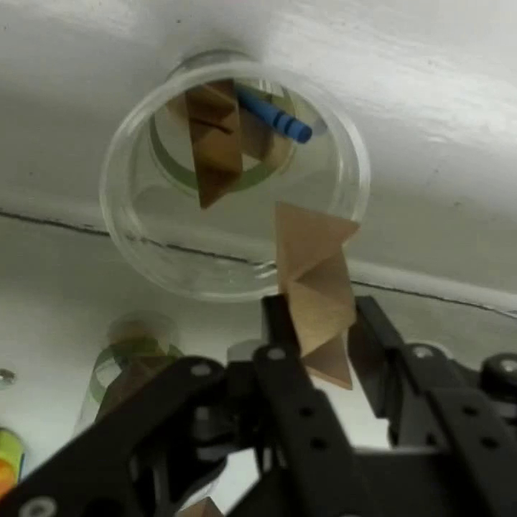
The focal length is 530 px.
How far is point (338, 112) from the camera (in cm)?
28.1
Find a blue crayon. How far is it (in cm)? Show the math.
Location: (273, 115)
Endpoints: (237, 94), (309, 139)
Span in the image = √((309 - 237)² + (139 - 94)²) = 85 px
Actual span ≈ 3.6 cm
Depth = focal length · actual span / span in the image = 530 · 3.6 / 85 = 22.4 cm
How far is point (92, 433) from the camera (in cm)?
9.9
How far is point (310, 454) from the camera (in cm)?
8.6
